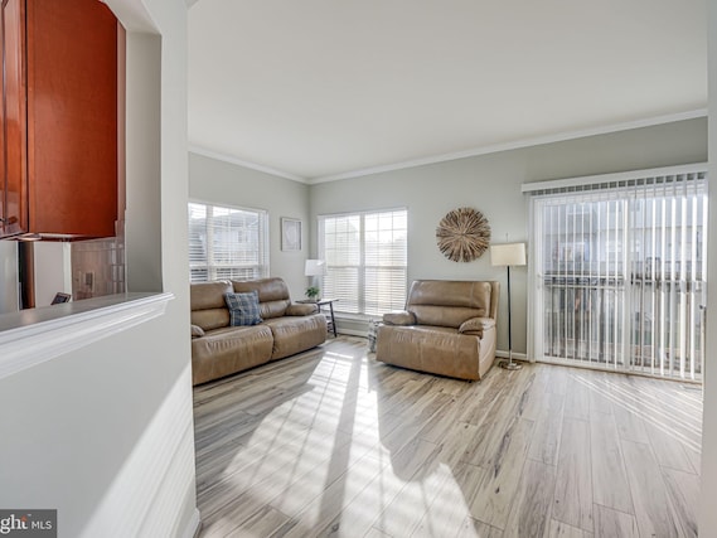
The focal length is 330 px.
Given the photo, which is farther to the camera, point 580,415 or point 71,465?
point 580,415

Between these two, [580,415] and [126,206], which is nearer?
[126,206]

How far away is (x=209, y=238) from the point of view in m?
4.74

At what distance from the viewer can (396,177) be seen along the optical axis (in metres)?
5.21

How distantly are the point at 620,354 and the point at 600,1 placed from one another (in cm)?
342

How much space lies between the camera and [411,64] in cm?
253

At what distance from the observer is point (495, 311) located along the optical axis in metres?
4.20

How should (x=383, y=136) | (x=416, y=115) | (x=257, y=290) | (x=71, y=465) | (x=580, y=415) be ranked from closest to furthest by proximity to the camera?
(x=71, y=465)
(x=580, y=415)
(x=416, y=115)
(x=383, y=136)
(x=257, y=290)

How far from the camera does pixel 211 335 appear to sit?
373cm

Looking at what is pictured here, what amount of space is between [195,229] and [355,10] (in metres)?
3.53

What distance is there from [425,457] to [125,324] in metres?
1.95

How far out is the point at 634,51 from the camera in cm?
230

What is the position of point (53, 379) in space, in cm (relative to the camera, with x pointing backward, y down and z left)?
(-73, 23, 64)

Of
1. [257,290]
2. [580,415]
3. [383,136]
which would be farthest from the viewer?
[257,290]

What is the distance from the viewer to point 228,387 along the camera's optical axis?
3.44 meters

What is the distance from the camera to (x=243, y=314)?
172 inches

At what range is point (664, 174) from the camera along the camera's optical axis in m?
3.29

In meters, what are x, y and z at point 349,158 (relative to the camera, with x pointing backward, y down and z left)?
(-4.90, -1.63, 0.12)

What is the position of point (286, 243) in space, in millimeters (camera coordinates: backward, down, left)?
(-5761, -434, 1216)

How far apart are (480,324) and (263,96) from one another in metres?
3.14

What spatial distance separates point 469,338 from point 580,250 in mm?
1747

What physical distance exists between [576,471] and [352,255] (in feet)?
14.2

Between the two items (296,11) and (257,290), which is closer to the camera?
(296,11)
